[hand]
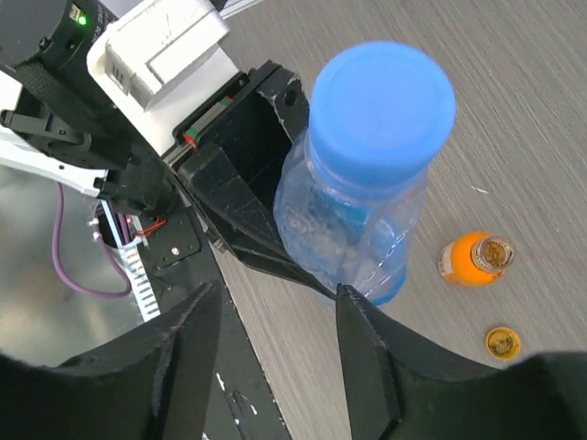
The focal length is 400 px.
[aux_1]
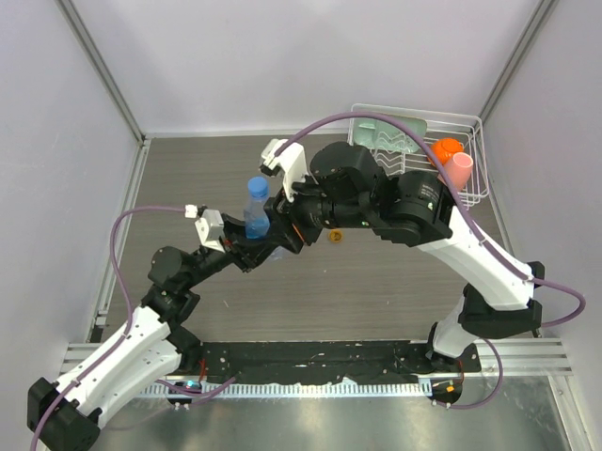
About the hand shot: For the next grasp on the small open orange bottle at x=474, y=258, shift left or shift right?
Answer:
right
